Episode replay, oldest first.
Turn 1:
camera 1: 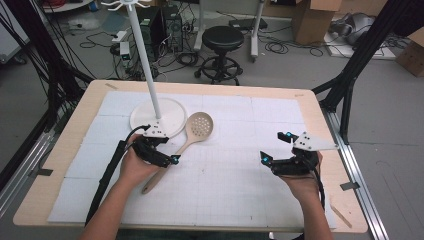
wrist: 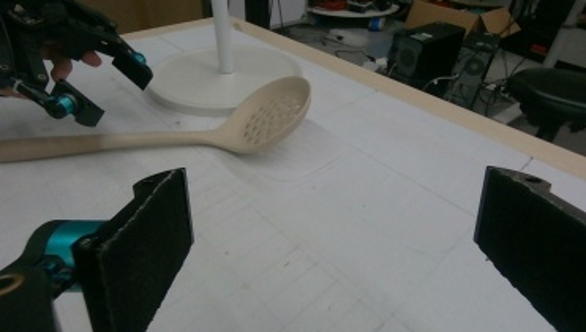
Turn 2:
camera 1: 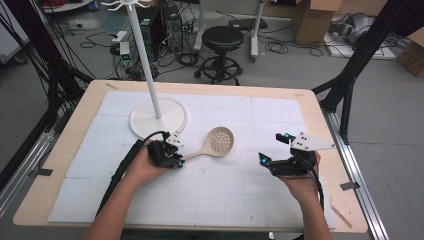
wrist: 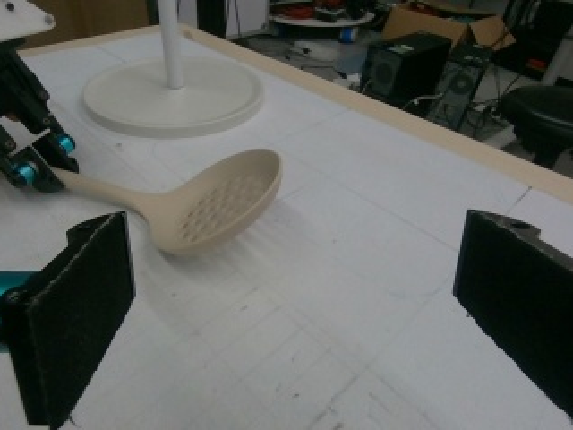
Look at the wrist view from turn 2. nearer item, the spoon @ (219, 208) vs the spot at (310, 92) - the spoon @ (219, 208)
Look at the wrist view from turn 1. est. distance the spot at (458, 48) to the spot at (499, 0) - 1.30 metres
